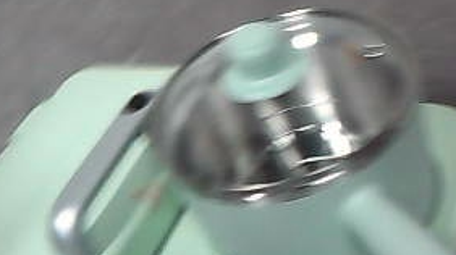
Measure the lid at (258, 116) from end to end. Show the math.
True size ≈ 15.0 cm
Edge pixels: (167, 162), (404, 44)
Apparent size = √((404 − 167)² + (162 − 44)²) = 265 px
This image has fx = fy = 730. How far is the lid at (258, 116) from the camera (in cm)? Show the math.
Distance from the camera = focal length × true size ÷ apparent size = 730 × 15.0 ÷ 265 = 41.3 cm
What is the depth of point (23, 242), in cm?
49.0
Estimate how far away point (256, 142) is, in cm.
43.0
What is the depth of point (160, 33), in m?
0.813
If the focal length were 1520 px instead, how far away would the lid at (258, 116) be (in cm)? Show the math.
Distance from the camera = focal length × true size ÷ apparent size = 1520 × 15.0 ÷ 265 = 86.0 cm
